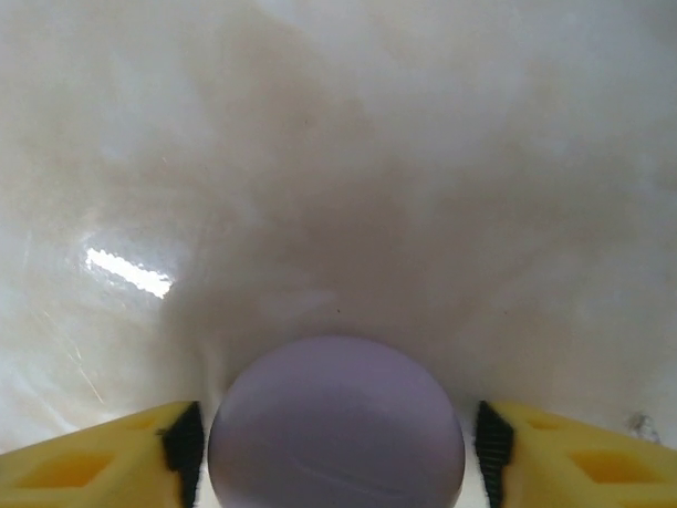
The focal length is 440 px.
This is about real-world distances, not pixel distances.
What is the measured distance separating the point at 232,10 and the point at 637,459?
0.10 meters

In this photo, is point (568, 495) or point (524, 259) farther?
point (524, 259)

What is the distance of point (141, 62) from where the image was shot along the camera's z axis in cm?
7.8

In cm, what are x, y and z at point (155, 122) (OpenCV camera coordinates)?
(-3.4, -2.4, 8.0)

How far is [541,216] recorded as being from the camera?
0.267 feet

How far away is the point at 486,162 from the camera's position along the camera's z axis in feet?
0.26

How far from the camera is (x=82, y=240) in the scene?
8.8 cm

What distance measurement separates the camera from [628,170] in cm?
7.8

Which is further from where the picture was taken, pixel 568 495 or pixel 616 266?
pixel 616 266

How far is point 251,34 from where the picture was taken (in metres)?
0.07

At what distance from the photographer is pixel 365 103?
7.8cm

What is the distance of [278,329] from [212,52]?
5.4 centimetres

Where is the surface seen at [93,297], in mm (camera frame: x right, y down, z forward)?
(-52, 9, 91)

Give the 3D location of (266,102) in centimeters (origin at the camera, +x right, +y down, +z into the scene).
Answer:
(-1.3, -2.7, 7.8)

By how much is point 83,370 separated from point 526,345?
96 mm

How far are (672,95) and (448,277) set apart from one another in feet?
0.16

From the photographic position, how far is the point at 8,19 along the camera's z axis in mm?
77

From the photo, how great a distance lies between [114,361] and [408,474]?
0.07 metres

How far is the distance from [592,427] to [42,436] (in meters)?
0.12

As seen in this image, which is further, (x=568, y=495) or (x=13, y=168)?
(x=13, y=168)

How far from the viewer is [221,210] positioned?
0.08m
